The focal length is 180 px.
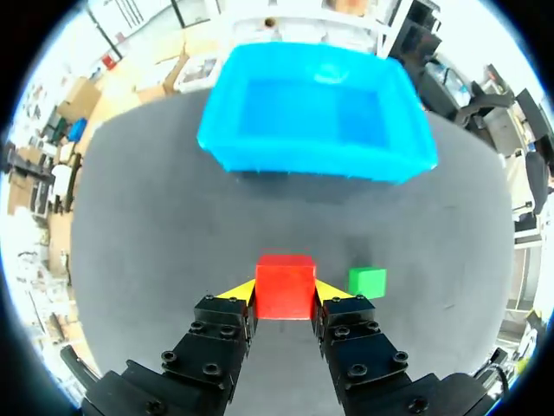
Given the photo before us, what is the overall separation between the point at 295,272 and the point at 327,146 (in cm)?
9.6

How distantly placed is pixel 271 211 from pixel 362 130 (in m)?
0.161

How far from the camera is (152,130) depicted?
214mm

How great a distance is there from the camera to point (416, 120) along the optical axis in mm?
144

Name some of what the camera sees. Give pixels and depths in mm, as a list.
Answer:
- plain red cube (284, 283): 98 mm
- blue plastic box (312, 159): 166 mm

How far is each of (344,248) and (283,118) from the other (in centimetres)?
17.4

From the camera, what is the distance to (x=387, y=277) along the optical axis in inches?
7.29

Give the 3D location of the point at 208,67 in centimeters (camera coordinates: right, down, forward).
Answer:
(-56.7, -107.1, 94.3)

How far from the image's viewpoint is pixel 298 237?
19.2cm

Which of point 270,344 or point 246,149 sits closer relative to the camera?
point 246,149

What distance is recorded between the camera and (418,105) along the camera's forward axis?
14.1cm

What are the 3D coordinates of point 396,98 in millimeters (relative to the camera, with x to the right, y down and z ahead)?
(148, -152, 175)

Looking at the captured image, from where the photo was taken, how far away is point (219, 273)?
0.185 meters

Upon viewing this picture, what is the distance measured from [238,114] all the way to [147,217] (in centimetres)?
17.9

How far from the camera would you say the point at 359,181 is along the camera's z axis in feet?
0.665

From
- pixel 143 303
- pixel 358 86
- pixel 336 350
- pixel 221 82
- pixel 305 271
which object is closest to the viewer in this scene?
pixel 336 350

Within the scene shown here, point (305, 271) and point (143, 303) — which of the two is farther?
point (143, 303)

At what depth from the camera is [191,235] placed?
190 mm
